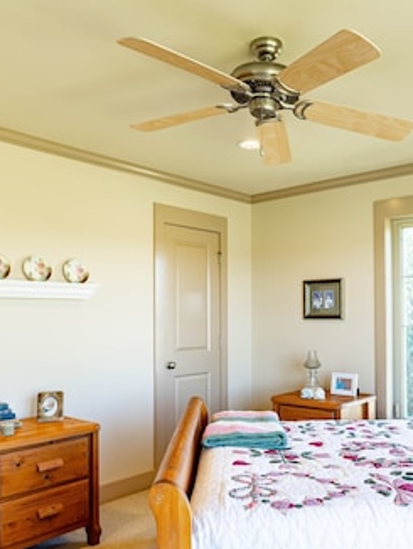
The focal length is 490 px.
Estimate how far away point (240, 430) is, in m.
2.21
